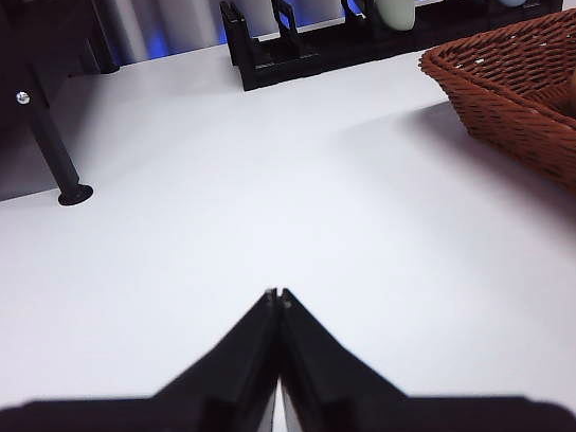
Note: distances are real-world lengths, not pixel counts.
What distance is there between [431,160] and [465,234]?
0.095 meters

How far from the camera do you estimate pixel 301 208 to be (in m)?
0.357

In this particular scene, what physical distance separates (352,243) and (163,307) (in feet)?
0.413

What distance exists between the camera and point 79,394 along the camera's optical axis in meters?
0.248

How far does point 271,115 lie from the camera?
0.502 metres

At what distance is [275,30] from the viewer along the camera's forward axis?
778 mm

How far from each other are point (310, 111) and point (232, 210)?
177mm

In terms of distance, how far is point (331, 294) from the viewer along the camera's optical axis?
281mm

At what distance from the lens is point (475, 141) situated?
0.400m

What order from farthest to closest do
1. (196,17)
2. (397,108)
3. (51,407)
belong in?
(196,17) → (397,108) → (51,407)

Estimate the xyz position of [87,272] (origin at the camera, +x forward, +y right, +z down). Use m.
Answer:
(0.327, -0.137, 0.039)

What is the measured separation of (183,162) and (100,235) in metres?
0.113

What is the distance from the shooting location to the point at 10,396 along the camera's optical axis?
0.828ft

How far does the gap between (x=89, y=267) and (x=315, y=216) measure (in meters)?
0.162

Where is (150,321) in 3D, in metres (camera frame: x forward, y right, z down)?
(0.283, -0.081, 0.062)

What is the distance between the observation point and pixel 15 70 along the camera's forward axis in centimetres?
33.8

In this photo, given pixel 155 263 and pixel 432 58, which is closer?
pixel 155 263

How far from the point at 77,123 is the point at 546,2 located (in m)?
0.588

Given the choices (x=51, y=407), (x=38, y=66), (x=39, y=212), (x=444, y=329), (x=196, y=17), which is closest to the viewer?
(x=51, y=407)

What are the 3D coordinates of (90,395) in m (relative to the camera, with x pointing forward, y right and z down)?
(0.247, -0.101, 0.092)

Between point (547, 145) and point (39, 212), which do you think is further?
point (39, 212)

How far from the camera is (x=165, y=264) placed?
324 mm

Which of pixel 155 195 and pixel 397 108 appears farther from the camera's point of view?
pixel 397 108
